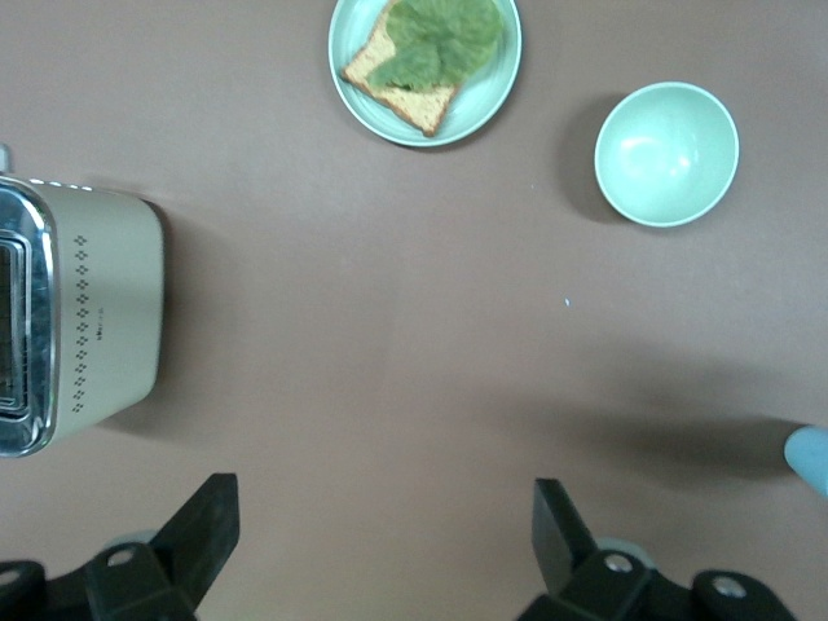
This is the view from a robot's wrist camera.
### With the gripper opened to 2.9in, will the green bowl fit between the fingers? Return JSON.
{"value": false}

